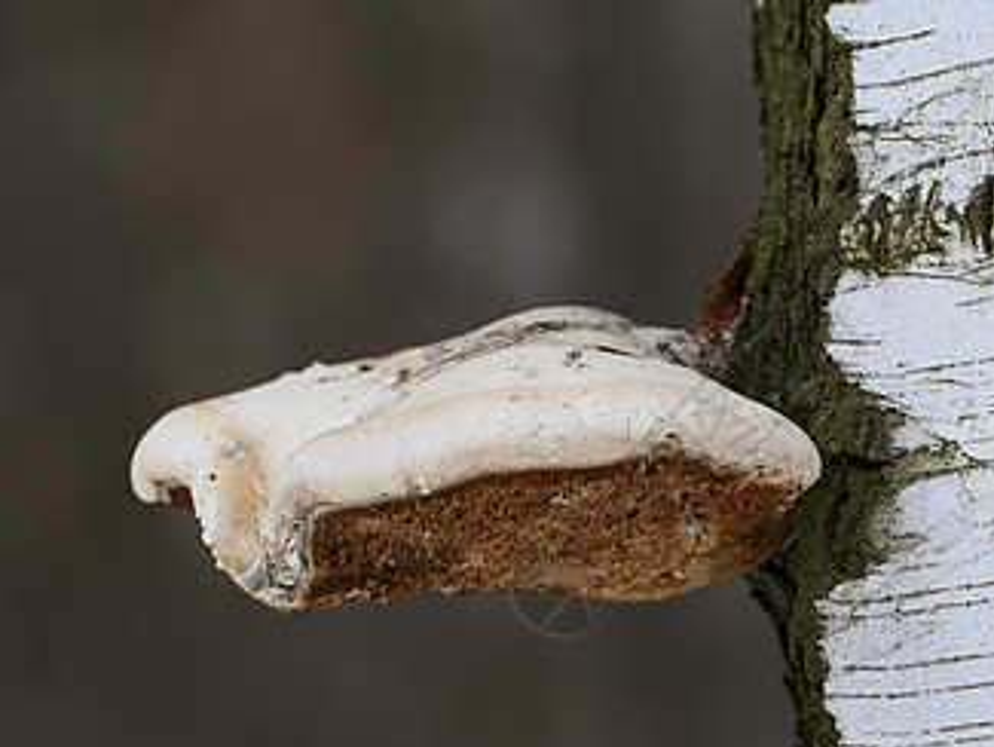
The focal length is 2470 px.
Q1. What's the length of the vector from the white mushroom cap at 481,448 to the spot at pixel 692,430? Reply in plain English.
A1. The vector from the white mushroom cap at 481,448 to the spot at pixel 692,430 has a length of 39 mm.

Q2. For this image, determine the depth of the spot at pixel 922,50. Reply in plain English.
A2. In camera coordinates, the spot at pixel 922,50 has a depth of 507 mm.

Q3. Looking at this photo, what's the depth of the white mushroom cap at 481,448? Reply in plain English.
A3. In camera coordinates, the white mushroom cap at 481,448 has a depth of 451 mm.

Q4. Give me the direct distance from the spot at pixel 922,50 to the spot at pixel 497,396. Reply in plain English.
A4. A straight line from the spot at pixel 922,50 to the spot at pixel 497,396 would be 121 mm long.

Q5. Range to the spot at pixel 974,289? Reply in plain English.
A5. The estimated depth of the spot at pixel 974,289 from the camera is 504 mm.

